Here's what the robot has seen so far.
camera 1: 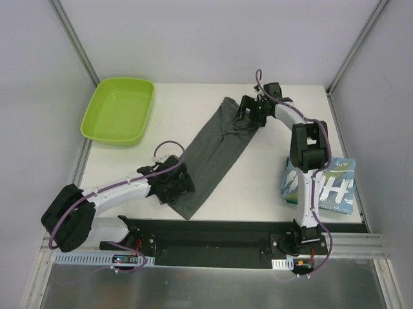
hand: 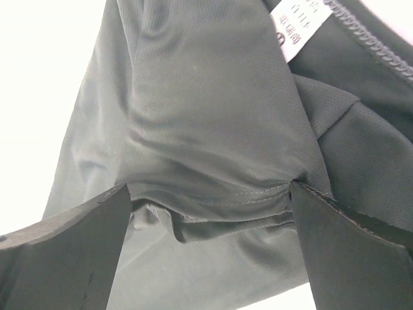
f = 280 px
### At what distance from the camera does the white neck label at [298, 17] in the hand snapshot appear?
Close to 12.7 cm.

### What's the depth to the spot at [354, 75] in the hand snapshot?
It's 12.1 cm away.

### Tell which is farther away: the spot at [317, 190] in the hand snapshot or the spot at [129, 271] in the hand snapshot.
The spot at [129, 271] in the hand snapshot is the farther one.

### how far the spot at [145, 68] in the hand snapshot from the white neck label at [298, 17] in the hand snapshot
About 8.9 cm.

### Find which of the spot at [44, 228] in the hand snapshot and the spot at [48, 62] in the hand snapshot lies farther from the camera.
The spot at [48, 62] in the hand snapshot, I'd say.

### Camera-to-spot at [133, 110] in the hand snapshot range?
18.5 cm.

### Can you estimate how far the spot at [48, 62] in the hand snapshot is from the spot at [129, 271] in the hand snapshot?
approx 21.3 cm

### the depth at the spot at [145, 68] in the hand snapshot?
Approximately 16.7 cm.

